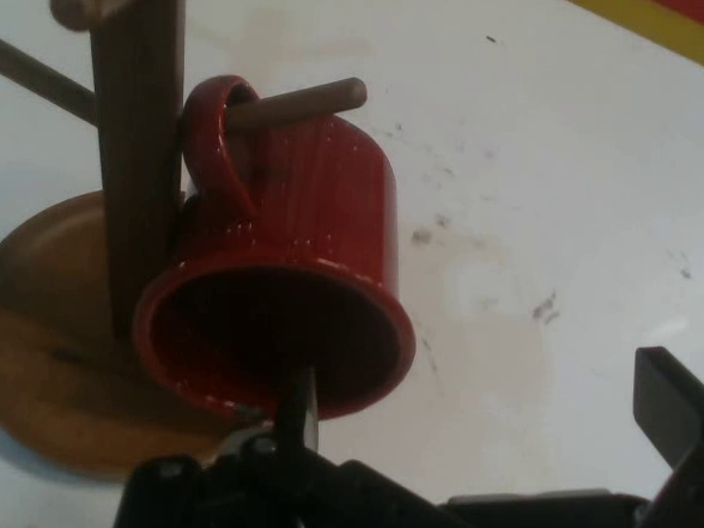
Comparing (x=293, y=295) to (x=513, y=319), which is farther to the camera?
(x=513, y=319)

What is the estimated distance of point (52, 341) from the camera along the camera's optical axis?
0.318 m

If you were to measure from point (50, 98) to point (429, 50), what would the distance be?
339mm

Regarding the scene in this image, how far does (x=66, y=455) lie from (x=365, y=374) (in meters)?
0.125

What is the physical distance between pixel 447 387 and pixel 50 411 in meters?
0.182

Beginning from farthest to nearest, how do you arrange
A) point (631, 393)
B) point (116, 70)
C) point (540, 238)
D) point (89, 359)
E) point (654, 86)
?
point (654, 86)
point (540, 238)
point (631, 393)
point (89, 359)
point (116, 70)

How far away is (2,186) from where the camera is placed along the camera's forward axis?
14.68 inches

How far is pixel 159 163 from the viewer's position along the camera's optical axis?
0.231m

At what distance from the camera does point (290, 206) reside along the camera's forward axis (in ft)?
0.788

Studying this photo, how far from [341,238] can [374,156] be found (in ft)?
0.183

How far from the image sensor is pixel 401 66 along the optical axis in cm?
49.7

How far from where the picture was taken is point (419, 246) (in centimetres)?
41.0

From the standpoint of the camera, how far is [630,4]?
2.656 ft

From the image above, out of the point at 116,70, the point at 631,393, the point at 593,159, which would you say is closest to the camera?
the point at 116,70

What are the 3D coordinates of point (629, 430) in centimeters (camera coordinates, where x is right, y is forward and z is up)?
(14.0, 37.1, -8.4)

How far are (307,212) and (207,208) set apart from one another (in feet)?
0.113

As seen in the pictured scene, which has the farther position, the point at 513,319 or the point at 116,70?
the point at 513,319

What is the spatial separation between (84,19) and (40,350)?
21.4 cm

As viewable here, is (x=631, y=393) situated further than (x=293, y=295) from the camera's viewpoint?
Yes

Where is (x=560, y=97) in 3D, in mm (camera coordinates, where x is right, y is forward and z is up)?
(147, 513, 118)

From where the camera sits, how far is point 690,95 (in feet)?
1.799

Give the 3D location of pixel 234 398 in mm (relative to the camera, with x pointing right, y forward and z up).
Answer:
(-48, 293, -54)

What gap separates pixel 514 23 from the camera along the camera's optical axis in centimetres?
55.3
